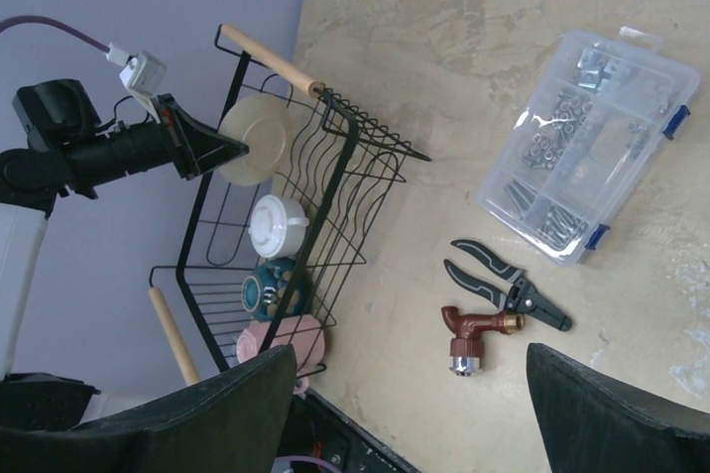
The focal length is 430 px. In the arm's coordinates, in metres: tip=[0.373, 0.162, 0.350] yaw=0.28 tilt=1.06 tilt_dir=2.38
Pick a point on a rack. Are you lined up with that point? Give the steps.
Rack: at (340, 175)
Where the gripper would land if it went straight down: (652, 311)
Gap right in the image ~ -0.281 m
Gap up in the image ~ 0.153 m
Image right, in the arm's axes = (cos(yaw), sin(yaw)) = (cos(0.28), sin(0.28)) = (0.961, 0.276)
Image up, in the arm's axes = (-sin(yaw), cos(yaw)) = (-0.276, 0.961)
Move = gap right * image right + gap up * image up = -0.281 * (0.961, 0.276) + 0.153 * (-0.276, 0.961) = (-0.312, 0.069) m
Target = tip + move = (0.373, 0.162) + (-0.312, 0.069) = (0.061, 0.231) m
Length of the move = sqrt((-0.312)**2 + 0.069**2) = 0.320 m
Lined up (within 0.02 m)? 0.320 >= 0.02, so no
